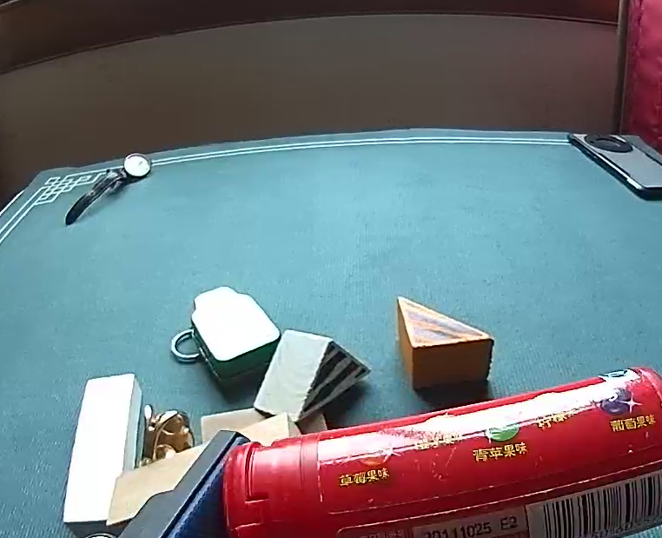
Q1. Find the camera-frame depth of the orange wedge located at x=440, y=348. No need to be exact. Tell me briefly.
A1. Roughly 26 cm.

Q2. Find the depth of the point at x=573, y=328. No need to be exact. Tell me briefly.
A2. Roughly 30 cm.

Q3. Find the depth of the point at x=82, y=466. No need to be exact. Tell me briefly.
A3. Roughly 23 cm.

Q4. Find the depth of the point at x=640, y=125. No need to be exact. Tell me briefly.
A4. Roughly 60 cm.

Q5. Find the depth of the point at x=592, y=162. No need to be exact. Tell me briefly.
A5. Roughly 52 cm.

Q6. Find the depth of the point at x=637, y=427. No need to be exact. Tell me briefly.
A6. Roughly 8 cm.

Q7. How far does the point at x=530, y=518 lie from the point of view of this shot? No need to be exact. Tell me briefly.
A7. I'd estimate 8 cm.

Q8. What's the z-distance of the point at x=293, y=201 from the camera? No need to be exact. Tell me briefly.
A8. That's 46 cm.

